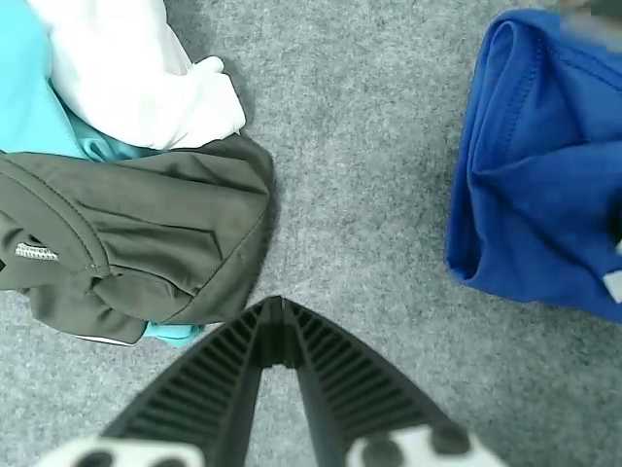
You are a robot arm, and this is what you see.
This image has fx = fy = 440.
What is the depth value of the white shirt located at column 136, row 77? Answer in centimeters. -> 22.8 cm
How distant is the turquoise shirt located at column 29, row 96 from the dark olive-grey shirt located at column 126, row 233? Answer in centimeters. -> 8.2 cm
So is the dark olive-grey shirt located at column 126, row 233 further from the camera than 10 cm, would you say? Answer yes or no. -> yes
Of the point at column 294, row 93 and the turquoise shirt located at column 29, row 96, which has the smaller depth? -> the turquoise shirt located at column 29, row 96
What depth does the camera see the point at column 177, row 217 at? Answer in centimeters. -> 22.9 cm
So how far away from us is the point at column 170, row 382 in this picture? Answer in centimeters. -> 9.2 cm
